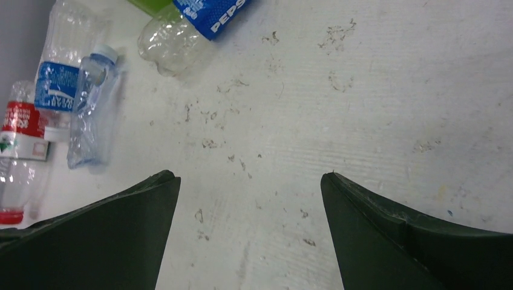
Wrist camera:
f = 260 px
Input: Compared with the right side of the image, does the left side show less or more of the blue label at (57, 75)?
Output: more
Input: If the photo were flipped upside down, which of the blue label at (57, 75) or the dark red label at (23, 121) would end up nearer the bottom edge?
Output: the blue label
Input: If the image is read out row by row starting from the top, is the blue label at (57, 75) reached after the dark red label at (23, 121)?
Output: no
